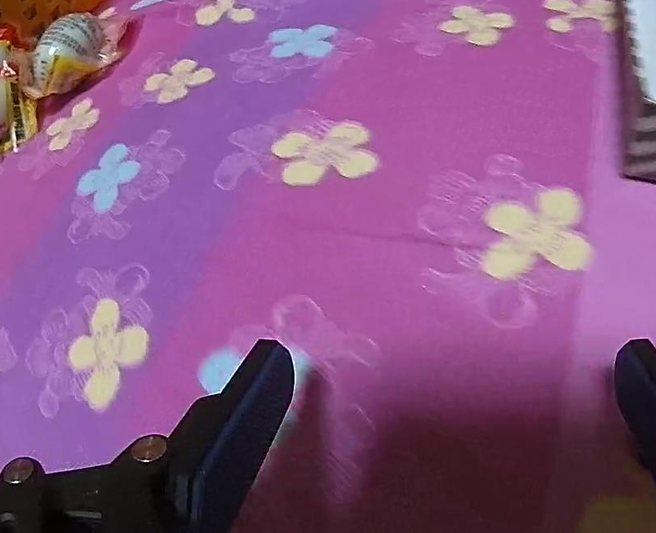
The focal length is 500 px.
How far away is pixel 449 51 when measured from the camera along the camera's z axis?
0.716 ft

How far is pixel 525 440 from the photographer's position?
0.401 feet

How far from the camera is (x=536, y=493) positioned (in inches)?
4.49

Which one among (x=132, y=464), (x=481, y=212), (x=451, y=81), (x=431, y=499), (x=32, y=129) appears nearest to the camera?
(x=132, y=464)

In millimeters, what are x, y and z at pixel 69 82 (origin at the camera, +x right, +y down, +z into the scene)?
(-168, -105, 269)

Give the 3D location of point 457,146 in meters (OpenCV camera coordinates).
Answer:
(0.049, -0.046, 0.184)

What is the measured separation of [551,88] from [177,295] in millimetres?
174

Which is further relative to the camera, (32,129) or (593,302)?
(32,129)

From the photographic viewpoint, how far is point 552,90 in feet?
0.622

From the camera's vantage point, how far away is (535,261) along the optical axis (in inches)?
5.90

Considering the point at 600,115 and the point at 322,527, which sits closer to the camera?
the point at 322,527

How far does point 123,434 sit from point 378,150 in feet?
0.462

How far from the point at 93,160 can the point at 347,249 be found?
0.499 ft

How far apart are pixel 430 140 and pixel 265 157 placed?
6.8 cm

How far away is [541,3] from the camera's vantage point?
0.229 m

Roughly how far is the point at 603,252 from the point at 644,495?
7.9cm

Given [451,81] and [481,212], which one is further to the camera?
[451,81]

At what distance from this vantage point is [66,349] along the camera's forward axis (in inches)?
6.95

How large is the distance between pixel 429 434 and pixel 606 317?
0.063 meters

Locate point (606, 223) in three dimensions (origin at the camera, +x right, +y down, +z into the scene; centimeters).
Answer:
(9.3, -1.4, 15.0)

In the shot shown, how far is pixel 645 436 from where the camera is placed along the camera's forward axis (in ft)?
0.269

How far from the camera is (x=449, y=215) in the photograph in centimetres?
16.8

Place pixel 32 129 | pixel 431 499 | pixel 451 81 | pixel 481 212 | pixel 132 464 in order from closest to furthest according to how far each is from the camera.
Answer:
pixel 132 464 < pixel 431 499 < pixel 481 212 < pixel 451 81 < pixel 32 129
